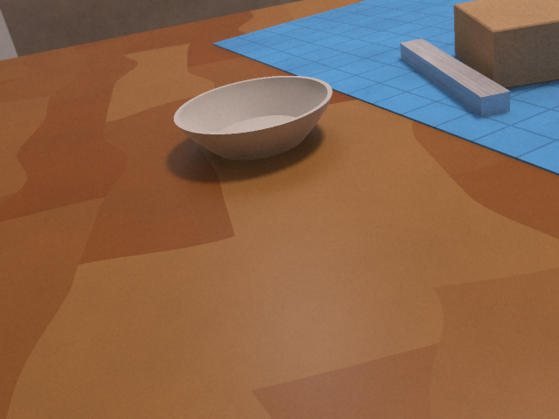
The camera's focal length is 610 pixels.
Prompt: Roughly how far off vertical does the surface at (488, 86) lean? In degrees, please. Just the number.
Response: 90

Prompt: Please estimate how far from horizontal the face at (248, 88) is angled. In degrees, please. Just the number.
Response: 60

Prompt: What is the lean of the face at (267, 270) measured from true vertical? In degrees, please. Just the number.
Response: 90

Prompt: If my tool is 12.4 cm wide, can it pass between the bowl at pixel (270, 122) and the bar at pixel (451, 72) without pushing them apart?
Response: no

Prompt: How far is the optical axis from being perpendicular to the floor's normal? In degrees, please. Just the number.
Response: 28

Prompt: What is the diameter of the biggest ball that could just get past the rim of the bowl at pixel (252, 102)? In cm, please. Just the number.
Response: 7.9

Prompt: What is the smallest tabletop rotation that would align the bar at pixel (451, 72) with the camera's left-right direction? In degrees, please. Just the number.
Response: 82

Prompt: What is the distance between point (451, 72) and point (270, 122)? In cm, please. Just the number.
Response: 10.5

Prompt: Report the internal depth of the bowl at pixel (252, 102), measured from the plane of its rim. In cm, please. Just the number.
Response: 1.8

